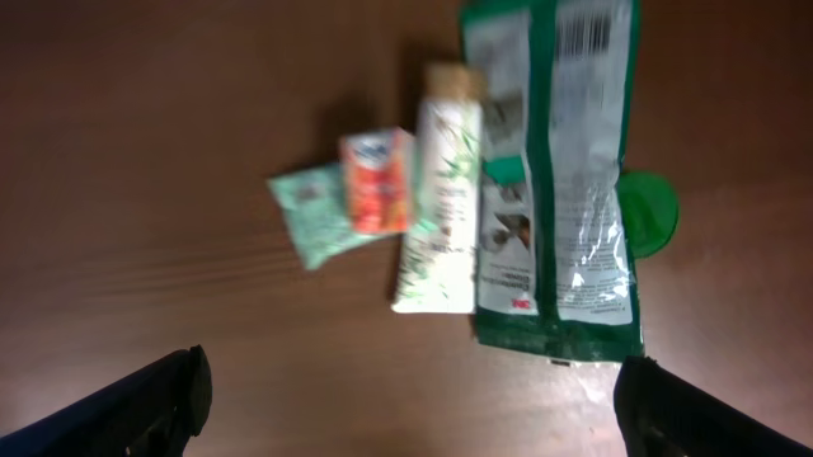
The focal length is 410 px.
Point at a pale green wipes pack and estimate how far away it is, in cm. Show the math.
Pixel: (309, 191)
Opposite edges: (304, 170), (342, 250)
Size in the image = sqrt((342 - 304)**2 + (250 - 170)**2) = 89 px
Real size ~ 7.3 cm
Distance = focal length * real size / size in the image = 410 * 7.3 / 89 = 33.6 cm
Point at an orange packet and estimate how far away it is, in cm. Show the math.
Pixel: (376, 152)
Opposite edges: (377, 132), (377, 232)
Size in the image = 232 - 132 = 100 px
Real size ~ 7.4 cm
Distance = focal length * real size / size in the image = 410 * 7.4 / 100 = 30.3 cm
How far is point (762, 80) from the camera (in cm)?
36.4
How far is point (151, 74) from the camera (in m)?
0.34
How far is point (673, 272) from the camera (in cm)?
38.9
